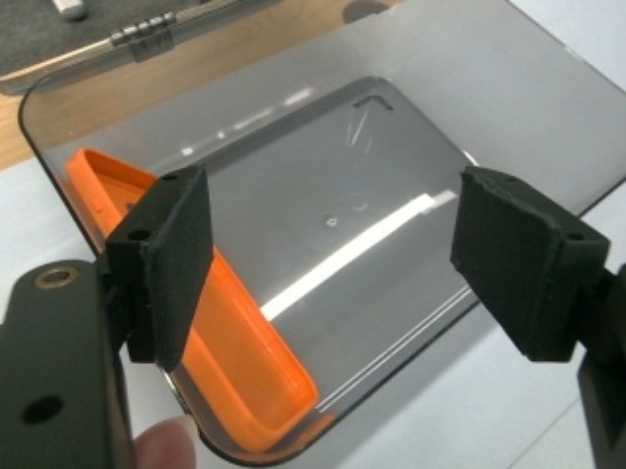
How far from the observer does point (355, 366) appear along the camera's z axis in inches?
8.84

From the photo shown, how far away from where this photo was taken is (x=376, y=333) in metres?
0.234

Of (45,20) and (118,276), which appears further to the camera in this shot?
(45,20)

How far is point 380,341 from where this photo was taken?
232 mm

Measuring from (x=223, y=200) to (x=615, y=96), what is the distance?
20.8 centimetres

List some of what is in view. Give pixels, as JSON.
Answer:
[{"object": "clear bin", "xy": [519, 108]}]

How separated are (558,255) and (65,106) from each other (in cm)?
19.6

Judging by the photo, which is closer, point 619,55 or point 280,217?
point 280,217

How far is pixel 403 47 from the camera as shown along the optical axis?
315 millimetres

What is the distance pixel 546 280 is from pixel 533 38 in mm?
185

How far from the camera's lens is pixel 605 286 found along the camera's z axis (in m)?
0.080

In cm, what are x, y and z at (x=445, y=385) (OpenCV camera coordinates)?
(7.0, 8.1, 22.7)

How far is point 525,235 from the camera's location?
8.7cm

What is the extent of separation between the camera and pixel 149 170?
26.3 cm

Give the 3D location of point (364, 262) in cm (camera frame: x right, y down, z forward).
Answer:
(3.0, 1.7, 25.1)

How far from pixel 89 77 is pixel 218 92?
4.70 inches

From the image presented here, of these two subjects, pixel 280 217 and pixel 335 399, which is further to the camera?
pixel 280 217

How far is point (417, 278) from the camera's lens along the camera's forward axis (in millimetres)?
250
